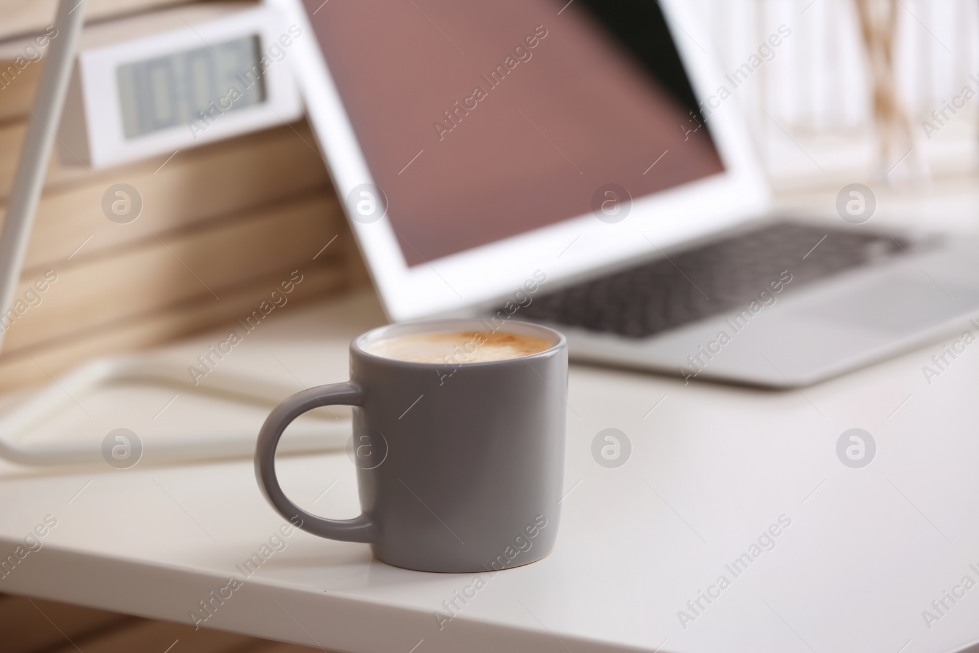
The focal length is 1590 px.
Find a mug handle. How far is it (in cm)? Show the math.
Location: (268, 463)
Edge pixels: (294, 395), (319, 535)
Size in the image = √((319 - 294)² + (535 - 395)²) = 142 px
True size ≈ 5.5 cm
Depth = focal length · true size / size in the image = 1590 · 5.5 / 142 = 61.6 cm
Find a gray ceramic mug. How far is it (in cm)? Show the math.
Location: (443, 451)
Edge pixels: (254, 469), (563, 442)
Size in the image = √((563 - 254)² + (469 - 442)²) = 310 px
True size ≈ 11.9 cm
Depth = focal length · true size / size in the image = 1590 · 11.9 / 310 = 61.0 cm
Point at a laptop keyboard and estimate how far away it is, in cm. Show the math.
Location: (709, 278)
Edge pixels: (524, 316), (905, 243)
Size in the image = √((905 - 524)² + (316 - 243)²) = 388 px
True size ≈ 23.8 cm
Depth = focal length · true size / size in the image = 1590 · 23.8 / 388 = 97.5 cm
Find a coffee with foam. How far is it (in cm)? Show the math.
Location: (458, 347)
Edge pixels: (364, 349), (550, 344)
Size in the image = √((550 - 364)² + (349 - 344)²) = 186 px
True size ≈ 7.6 cm
Depth = focal length · true size / size in the image = 1590 · 7.6 / 186 = 65.0 cm
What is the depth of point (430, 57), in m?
0.98
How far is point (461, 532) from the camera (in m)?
0.61
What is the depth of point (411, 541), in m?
0.62
